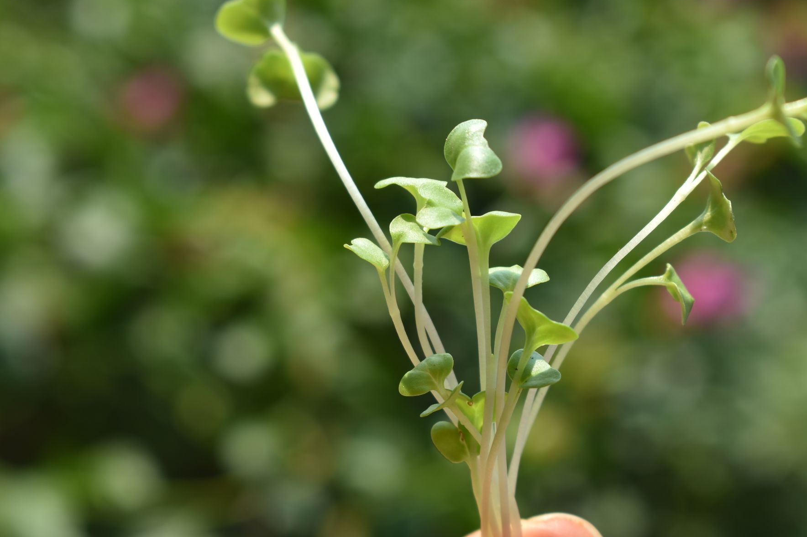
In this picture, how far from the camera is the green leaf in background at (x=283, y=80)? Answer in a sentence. The depth is 0.255 metres.
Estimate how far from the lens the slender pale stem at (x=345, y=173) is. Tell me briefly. About 0.222 metres from the camera.
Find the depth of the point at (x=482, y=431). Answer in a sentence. The point at (x=482, y=431) sits about 0.216 metres away.
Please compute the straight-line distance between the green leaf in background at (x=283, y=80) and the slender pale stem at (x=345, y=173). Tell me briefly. About 0.042 metres apart.
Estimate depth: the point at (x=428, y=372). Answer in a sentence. It's roughly 0.205 metres from the lens.
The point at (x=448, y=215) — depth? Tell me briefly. Close to 0.204 metres.
